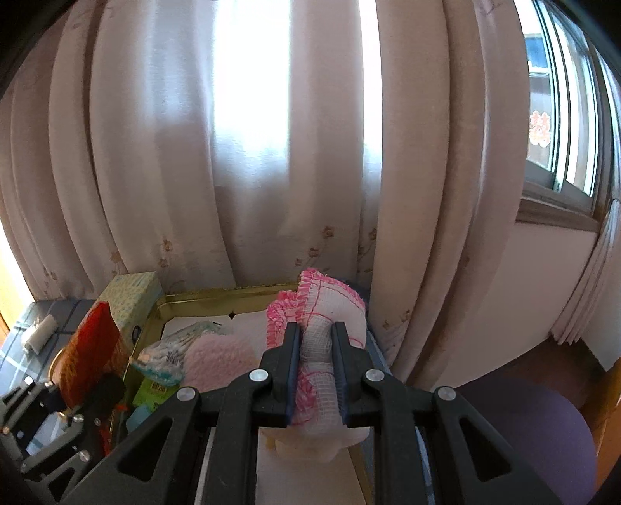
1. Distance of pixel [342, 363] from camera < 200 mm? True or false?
true
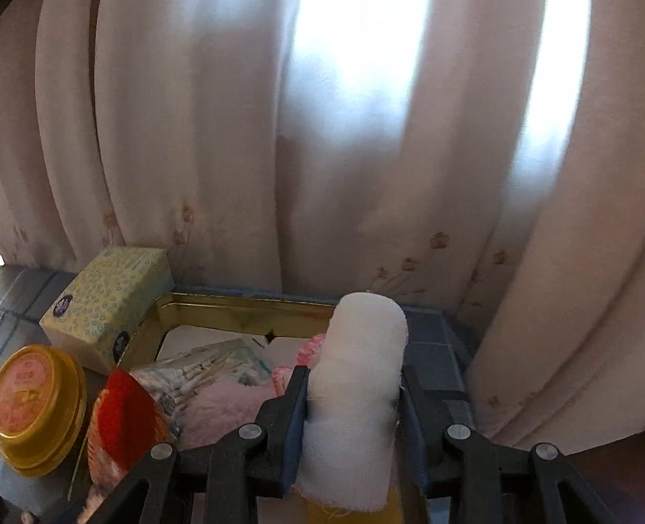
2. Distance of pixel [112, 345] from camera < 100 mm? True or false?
false
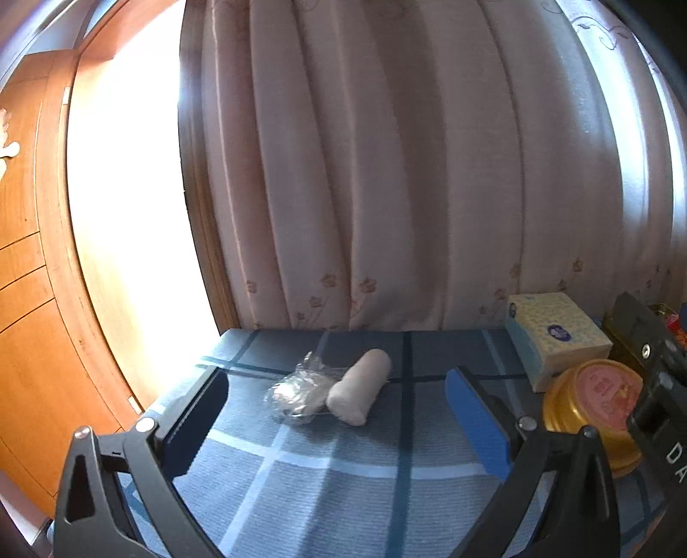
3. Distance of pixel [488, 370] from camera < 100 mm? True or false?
false
